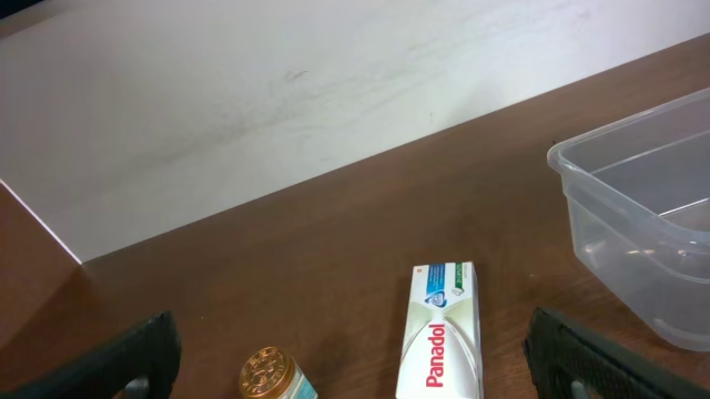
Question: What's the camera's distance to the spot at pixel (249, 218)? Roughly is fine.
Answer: 58 cm, roughly.

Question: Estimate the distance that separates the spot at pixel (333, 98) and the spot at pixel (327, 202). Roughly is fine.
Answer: Around 17 cm.

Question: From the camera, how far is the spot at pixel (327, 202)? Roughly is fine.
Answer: Approximately 54 cm.

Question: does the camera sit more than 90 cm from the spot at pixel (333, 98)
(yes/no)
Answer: No

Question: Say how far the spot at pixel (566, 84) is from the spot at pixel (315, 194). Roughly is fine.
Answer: I'd say 46 cm.

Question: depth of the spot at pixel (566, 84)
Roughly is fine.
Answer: 60 cm or so.

